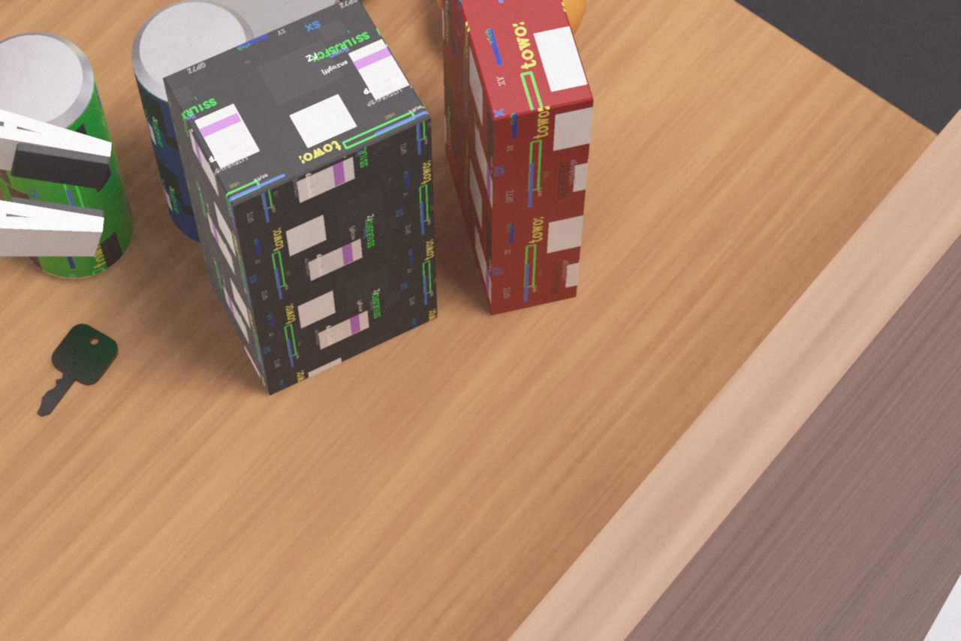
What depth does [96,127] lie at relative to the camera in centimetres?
96.5

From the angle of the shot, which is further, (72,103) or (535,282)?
(535,282)

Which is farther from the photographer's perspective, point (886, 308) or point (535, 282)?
point (535, 282)

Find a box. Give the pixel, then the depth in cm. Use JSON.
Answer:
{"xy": [310, 191], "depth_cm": 89.0}

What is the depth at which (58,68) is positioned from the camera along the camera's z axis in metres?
0.949

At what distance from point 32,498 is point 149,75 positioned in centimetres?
20.1

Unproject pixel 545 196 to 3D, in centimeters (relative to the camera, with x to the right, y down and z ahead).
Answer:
(2.7, -5.3, 95.7)

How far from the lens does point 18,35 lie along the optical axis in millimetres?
958

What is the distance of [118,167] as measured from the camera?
39.99 inches

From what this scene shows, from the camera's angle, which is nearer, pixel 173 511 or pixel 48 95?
pixel 48 95

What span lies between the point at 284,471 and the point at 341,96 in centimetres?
20.0

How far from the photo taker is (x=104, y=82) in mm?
1103

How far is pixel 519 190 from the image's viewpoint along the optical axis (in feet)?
3.107

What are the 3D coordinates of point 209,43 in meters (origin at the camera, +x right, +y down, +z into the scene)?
(-0.114, -0.117, 0.955)

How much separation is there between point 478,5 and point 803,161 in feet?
0.775

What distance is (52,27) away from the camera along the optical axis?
111.8 cm

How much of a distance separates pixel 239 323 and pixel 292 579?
0.388 feet

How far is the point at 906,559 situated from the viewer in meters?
1.024
